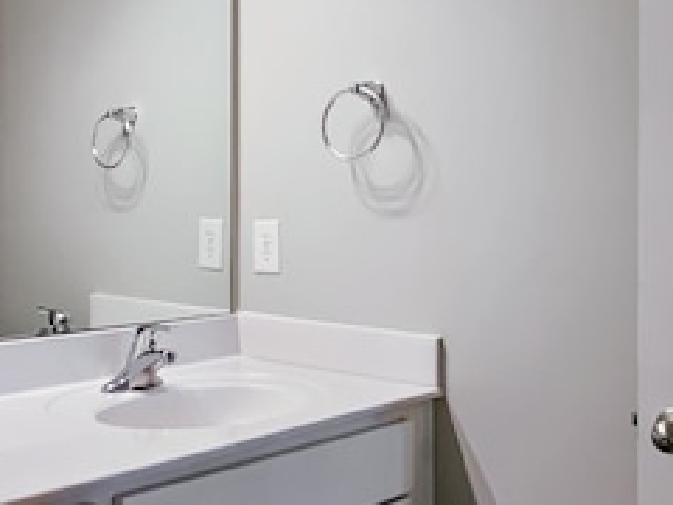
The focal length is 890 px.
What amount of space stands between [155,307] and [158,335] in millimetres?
93

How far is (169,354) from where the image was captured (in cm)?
173

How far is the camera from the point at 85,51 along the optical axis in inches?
71.3

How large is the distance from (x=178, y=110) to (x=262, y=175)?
24 centimetres

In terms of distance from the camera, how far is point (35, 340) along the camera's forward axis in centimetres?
163

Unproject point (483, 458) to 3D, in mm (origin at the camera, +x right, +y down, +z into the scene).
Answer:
(254, 370, 1700)

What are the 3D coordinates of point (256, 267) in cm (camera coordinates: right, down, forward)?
(-19, 3, 199)

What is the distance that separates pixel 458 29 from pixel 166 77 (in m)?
0.66

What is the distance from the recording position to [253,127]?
198 centimetres

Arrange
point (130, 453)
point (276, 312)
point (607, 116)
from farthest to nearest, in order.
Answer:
point (276, 312), point (607, 116), point (130, 453)

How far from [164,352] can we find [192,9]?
0.78 metres

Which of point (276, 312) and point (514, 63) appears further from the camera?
point (276, 312)

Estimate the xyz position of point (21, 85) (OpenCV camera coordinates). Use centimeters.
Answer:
(-64, -34, 170)

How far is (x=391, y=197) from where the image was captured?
1762 millimetres

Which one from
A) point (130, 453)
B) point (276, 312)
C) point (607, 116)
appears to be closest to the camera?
point (130, 453)

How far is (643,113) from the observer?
133 cm

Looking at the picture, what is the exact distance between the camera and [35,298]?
1690 mm

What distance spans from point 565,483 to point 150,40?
3.95 ft

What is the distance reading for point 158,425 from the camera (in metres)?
1.63

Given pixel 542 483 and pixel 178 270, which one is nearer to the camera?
pixel 542 483

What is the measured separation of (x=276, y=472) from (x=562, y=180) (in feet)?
2.24

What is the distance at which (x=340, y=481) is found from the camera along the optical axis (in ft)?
4.93
